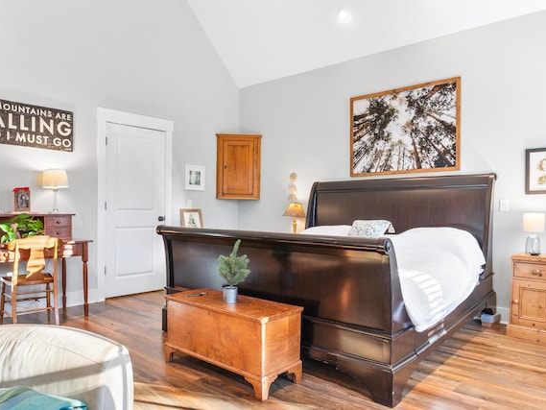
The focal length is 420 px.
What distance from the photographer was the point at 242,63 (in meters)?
6.18

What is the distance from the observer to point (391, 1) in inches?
178

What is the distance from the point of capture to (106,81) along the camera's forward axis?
4904 mm

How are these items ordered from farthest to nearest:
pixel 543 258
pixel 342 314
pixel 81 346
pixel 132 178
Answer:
pixel 132 178, pixel 543 258, pixel 342 314, pixel 81 346

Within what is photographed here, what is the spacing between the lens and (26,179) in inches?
168

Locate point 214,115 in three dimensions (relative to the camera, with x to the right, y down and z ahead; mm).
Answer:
(-871, -1326, 6183)

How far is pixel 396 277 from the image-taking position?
236 cm

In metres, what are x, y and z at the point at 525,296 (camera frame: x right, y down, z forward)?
(2.20, 0.79, 3.66)

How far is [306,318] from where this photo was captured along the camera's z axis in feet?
8.91

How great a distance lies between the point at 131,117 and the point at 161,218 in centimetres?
134

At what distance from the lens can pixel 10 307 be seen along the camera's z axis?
4167 mm

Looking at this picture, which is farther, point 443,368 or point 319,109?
point 319,109

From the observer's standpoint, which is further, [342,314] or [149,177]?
[149,177]

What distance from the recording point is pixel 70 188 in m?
4.61

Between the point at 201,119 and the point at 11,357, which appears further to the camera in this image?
the point at 201,119

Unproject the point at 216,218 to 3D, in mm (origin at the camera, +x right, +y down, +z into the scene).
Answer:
(-850, 201, 6242)

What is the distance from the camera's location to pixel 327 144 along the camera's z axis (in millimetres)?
5496

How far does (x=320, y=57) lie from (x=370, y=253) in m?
3.83

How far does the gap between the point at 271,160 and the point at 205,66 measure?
166cm

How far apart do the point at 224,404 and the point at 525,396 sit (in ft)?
5.81

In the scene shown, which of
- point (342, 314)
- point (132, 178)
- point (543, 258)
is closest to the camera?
point (342, 314)

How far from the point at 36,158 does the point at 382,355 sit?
392cm

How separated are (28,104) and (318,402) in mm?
4020
